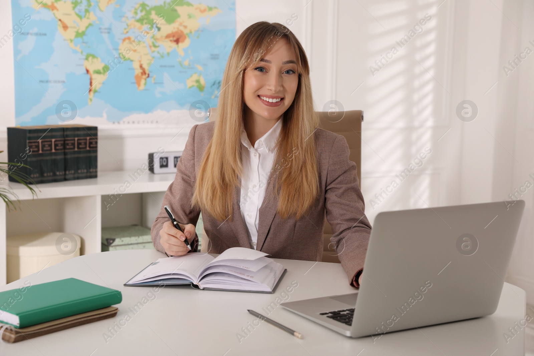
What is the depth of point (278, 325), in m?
0.92
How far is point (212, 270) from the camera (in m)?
1.15
